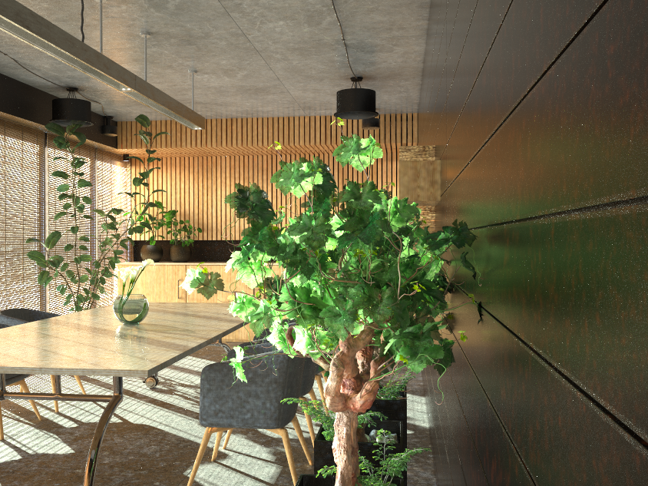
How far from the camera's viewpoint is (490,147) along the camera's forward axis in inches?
67.2

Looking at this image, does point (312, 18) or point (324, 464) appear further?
point (312, 18)

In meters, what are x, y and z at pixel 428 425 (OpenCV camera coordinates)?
(0.90, 1.56, 5.84)

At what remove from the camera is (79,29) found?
19.6ft

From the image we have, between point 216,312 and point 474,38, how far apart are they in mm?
4950

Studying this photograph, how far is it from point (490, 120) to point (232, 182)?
10042mm

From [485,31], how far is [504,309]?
2.55ft

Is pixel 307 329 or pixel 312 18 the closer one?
pixel 307 329

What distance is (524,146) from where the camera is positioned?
123 centimetres

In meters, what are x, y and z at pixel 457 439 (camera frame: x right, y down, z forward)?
(0.53, 0.78, 2.72)

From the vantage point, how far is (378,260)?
1.93 metres

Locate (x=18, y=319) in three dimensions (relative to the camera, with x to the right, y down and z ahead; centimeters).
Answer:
(-293, 73, 645)

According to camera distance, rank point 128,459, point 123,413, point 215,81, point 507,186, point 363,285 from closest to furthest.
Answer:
point 507,186 < point 363,285 < point 128,459 < point 123,413 < point 215,81

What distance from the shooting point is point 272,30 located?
6.05 metres

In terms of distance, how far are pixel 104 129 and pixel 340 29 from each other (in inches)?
206

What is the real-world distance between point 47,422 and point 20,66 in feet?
12.4

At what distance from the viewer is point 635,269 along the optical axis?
2.11 ft

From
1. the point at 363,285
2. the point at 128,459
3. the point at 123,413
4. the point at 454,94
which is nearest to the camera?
the point at 363,285

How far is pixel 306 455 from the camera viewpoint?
16.0 ft

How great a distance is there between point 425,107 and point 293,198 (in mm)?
5069

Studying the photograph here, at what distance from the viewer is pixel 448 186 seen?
3263 mm

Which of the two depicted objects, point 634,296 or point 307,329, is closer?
point 634,296

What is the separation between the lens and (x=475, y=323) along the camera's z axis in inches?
80.8
